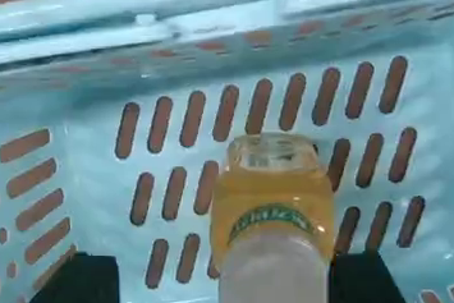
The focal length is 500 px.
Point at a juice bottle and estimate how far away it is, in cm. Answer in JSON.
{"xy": [267, 232], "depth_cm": 18.8}
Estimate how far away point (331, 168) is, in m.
0.328
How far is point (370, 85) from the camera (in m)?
0.320
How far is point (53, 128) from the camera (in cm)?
30.8
